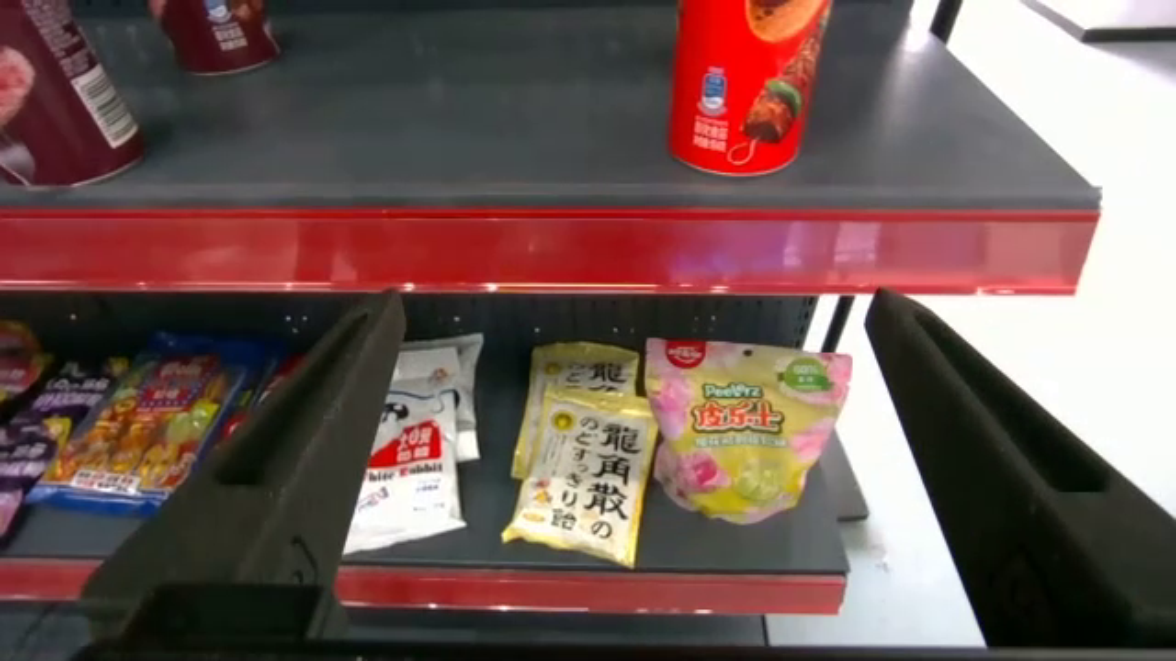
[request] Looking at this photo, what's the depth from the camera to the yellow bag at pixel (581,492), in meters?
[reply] 0.617 m.
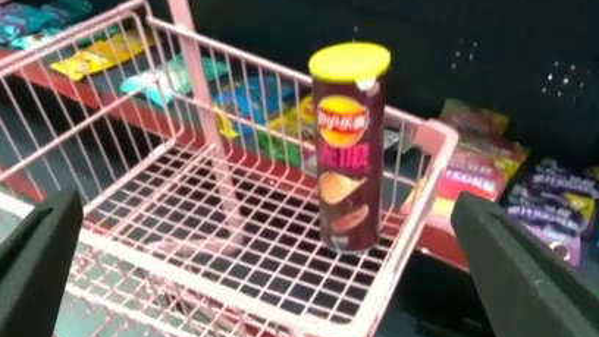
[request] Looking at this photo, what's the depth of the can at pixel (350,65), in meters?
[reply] 0.413 m.
